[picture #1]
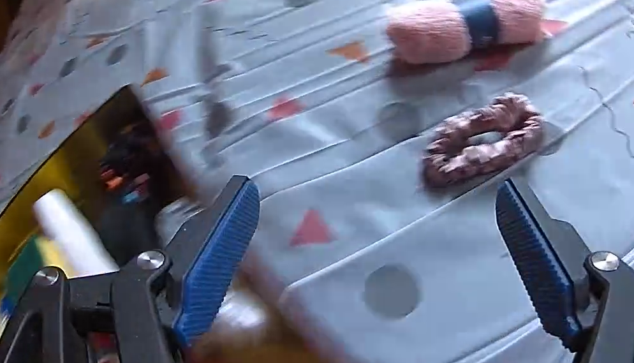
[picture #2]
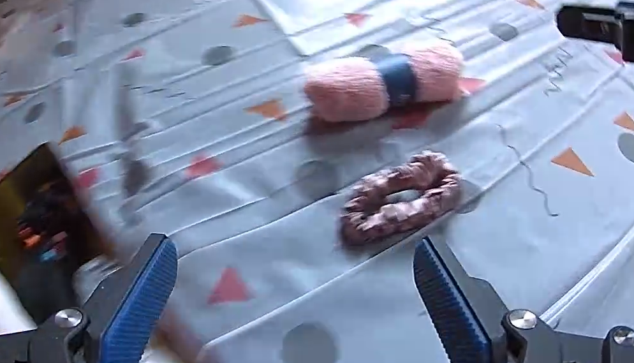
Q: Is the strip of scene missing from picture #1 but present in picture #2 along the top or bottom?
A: top
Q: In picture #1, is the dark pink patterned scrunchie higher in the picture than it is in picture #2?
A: yes
